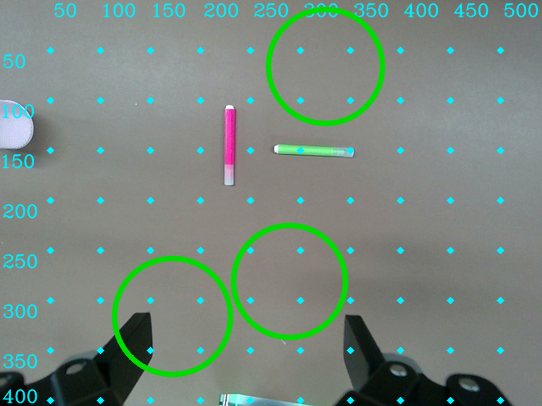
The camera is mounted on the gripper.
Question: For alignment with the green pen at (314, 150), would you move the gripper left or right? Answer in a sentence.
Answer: I'd say right.

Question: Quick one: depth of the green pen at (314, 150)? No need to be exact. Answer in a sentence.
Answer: It's about 550 millimeters away.

